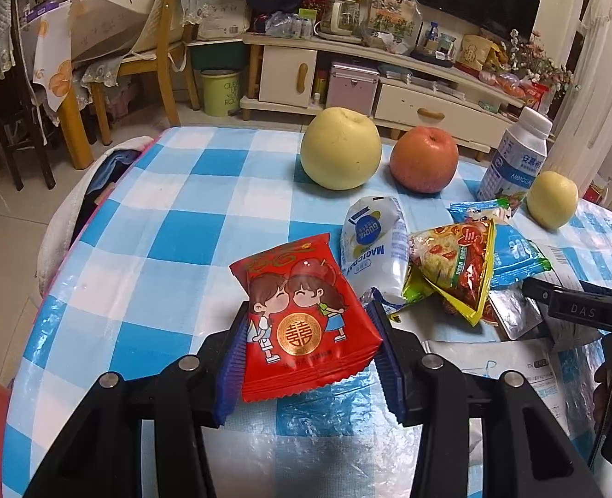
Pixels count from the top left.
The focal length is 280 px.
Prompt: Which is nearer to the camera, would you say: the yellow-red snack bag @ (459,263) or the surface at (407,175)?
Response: The yellow-red snack bag @ (459,263).

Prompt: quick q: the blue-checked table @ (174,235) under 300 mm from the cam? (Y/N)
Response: Y.

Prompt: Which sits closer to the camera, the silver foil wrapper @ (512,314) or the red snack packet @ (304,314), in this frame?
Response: The red snack packet.

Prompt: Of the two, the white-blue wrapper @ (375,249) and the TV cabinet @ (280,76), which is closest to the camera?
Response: The white-blue wrapper.

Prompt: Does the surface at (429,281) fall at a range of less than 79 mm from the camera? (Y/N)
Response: N.

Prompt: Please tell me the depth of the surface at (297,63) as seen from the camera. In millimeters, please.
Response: Approx. 1062 mm.

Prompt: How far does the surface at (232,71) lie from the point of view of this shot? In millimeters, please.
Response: Approx. 1162 mm.

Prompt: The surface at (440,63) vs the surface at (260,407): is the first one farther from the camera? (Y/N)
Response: Y.

